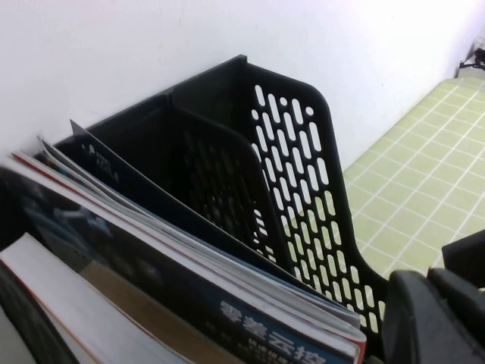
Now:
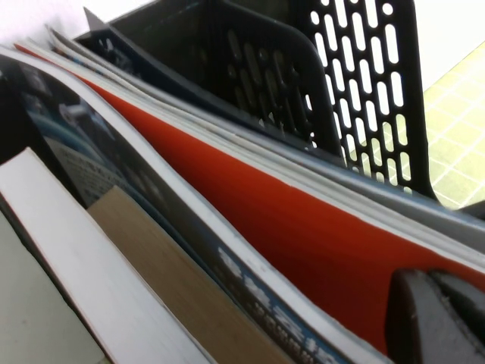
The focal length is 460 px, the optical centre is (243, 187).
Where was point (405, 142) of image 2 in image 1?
[333, 213]
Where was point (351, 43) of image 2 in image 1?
[284, 134]
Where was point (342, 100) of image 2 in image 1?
[281, 178]
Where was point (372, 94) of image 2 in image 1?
[304, 174]
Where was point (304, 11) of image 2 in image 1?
[246, 109]
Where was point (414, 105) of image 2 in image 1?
[336, 184]
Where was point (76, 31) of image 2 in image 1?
[59, 136]
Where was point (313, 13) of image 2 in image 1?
[253, 111]
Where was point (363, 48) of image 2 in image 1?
[294, 139]
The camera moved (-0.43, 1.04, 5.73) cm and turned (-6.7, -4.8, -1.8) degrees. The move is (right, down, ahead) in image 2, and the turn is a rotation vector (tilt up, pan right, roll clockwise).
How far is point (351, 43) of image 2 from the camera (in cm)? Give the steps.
Same point in image 1: (284, 134)
Lens distortion: small
Without the rotation = (284, 134) rotated by (6.7, 4.8, 1.8) degrees = (327, 80)
Disparity in y = 80 - 43 = 37 px
Pixels from centre = 80 - 187 = -107 px
Depth = (focal length * move down - pixels from centre * move ahead) / disparity = (460 * 1.04 - (-107) * 5.73) / 37 = (478.4 - (-613.11)) / 37 = 1091.51 / 37 = 29.5 cm
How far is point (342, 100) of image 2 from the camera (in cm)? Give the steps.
Same point in image 1: (281, 178)
Lens distortion: small
Without the rotation = (281, 178) rotated by (6.7, 4.8, 1.8) degrees = (322, 125)
Disparity in y = 125 - 100 = 25 px
Pixels from centre = 125 - 187 = -62 px
Depth = (focal length * move down - pixels from centre * move ahead) / disparity = (460 * 1.04 - (-62) * 5.73) / 25 = (478.4 - (-355.26)) / 25 = 833.66 / 25 = 33.3 cm
